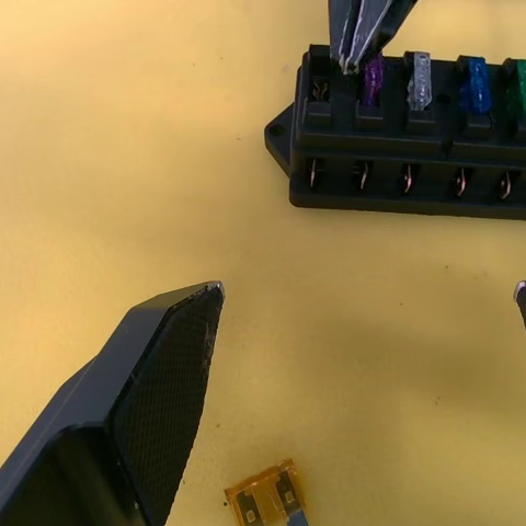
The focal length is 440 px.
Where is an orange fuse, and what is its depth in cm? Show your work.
Pixel: (267, 498)
Edge pixels: (232, 506), (298, 491)
Size in pixels = √((298 - 232)² + (506 - 491)²) = 68 px
Physical size ≈ 1.7 cm
Distance from the camera = focal length × physical size / size in pixels = 440 × 1.7 / 68 = 11.0 cm
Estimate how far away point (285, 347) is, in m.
0.125
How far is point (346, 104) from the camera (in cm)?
12.9
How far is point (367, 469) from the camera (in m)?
0.112
